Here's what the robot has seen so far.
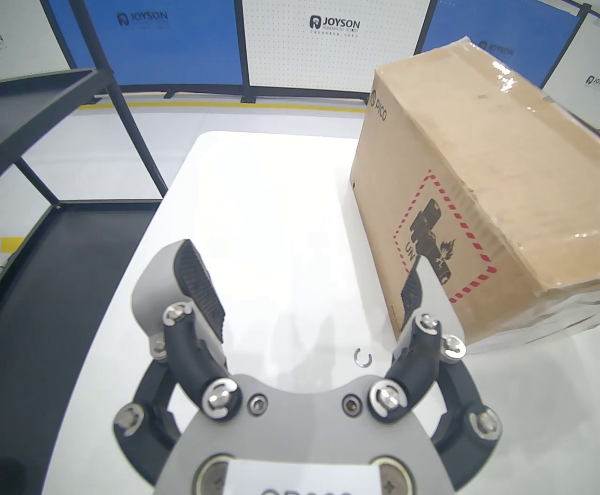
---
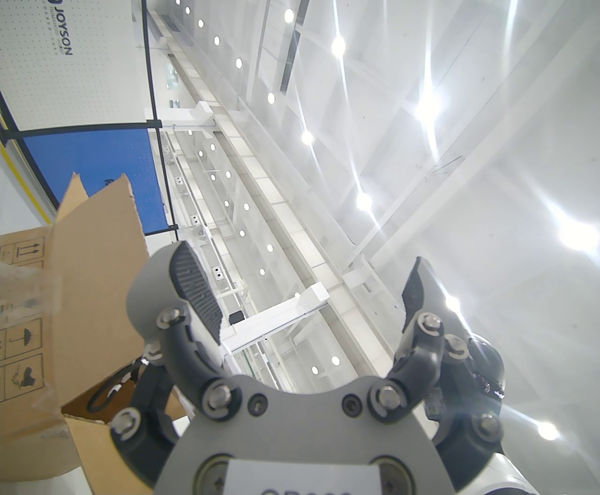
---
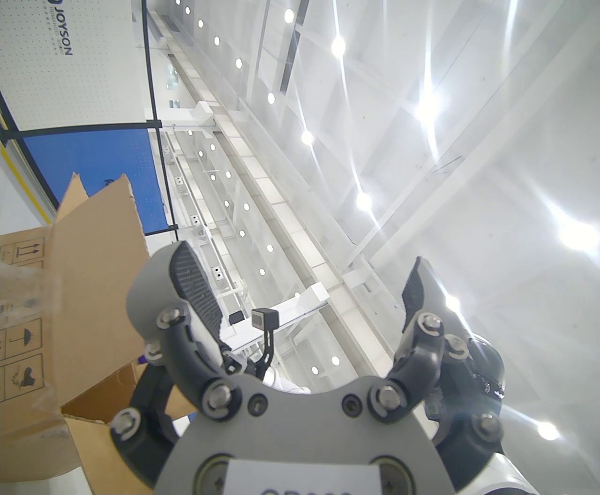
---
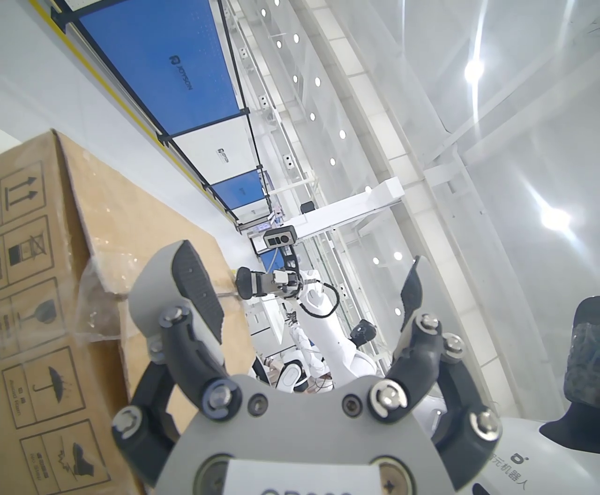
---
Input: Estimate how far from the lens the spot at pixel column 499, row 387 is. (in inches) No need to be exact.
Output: 155 in
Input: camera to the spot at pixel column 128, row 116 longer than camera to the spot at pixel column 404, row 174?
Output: No
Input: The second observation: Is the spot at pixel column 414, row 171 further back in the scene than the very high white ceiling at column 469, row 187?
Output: Yes
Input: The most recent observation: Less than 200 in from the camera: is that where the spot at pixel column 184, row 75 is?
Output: Yes
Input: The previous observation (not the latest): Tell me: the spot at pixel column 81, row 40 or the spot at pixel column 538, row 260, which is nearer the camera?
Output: The spot at pixel column 81, row 40
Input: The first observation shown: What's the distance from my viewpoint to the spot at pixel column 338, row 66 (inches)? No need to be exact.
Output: 77 in
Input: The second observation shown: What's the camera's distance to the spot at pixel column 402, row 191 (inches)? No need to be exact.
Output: 117 in
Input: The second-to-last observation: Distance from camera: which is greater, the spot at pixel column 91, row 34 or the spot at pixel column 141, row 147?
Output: The spot at pixel column 141, row 147
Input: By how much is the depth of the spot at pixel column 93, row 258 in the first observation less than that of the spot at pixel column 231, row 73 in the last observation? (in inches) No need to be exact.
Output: 61 in
